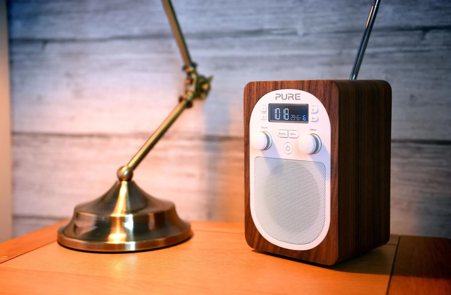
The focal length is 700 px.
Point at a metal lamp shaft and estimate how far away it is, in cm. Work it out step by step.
Position in the image: (159, 132)
Edge pixels: (129, 167), (192, 93)
Size in pixels = sqrt((192 - 129)^2 + (167 - 93)^2) = 97 px
True size ≈ 11.5 cm
Depth = focal length * true size / size in pixels = 700 * 11.5 / 97 = 83.0 cm
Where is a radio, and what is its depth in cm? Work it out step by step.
Position in the image: (317, 168)
Edge pixels: (314, 261), (319, 80)
Size in pixels = sqrt((319 - 314)^2 + (261 - 80)^2) = 181 px
True size ≈ 18.3 cm
Depth = focal length * true size / size in pixels = 700 * 18.3 / 181 = 70.8 cm
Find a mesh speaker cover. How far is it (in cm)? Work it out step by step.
Position in the image: (290, 198)
Edge pixels: (276, 158), (304, 243)
Size in pixels = sqrt((304 - 276)^2 + (243 - 158)^2) = 89 px
True size ≈ 9.1 cm
Depth = focal length * true size / size in pixels = 700 * 9.1 / 89 = 71.6 cm
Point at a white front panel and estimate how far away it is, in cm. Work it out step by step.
Position in the image: (291, 173)
Edge pixels: (288, 89), (293, 249)
Size in pixels = sqrt((293 - 288)^2 + (249 - 89)^2) = 160 px
True size ≈ 16.2 cm
Depth = focal length * true size / size in pixels = 700 * 16.2 / 160 = 70.9 cm
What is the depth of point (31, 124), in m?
1.024
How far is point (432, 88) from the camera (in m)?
0.837
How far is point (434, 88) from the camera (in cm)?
83.7
